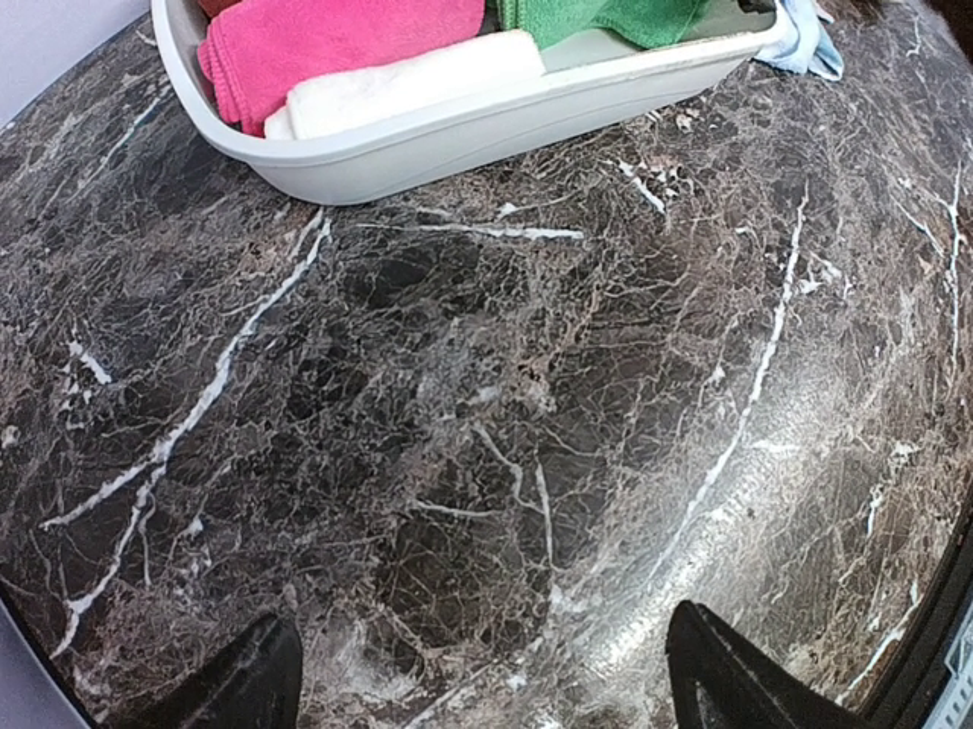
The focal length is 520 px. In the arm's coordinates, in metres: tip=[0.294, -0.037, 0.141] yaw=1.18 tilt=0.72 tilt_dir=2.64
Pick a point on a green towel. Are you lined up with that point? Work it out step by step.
Green towel: at (649, 23)
Where the gripper would land, going straight down: (457, 575)
Offset right in the picture ≈ 0.126 m
Offset up in the picture ≈ 0.322 m
Picture right, in the arm's axes = (cos(yaw), sin(yaw)) = (cos(1.18), sin(1.18)) = (0.381, 0.925)
Picture up, in the arm's axes = (-sin(yaw), cos(yaw)) = (-0.925, 0.381)
Move = offset right × picture right + offset up × picture up = 0.126 × (0.381, 0.925) + 0.322 × (-0.925, 0.381) = (-0.250, 0.239) m
New position = tip + move = (0.294, -0.037) + (-0.250, 0.239) = (0.044, 0.202) m
Length of the move = √((-0.250)² + 0.239²) = 0.346 m
Lined up (within 0.02 m)? 0.346 ≥ 0.02, so no
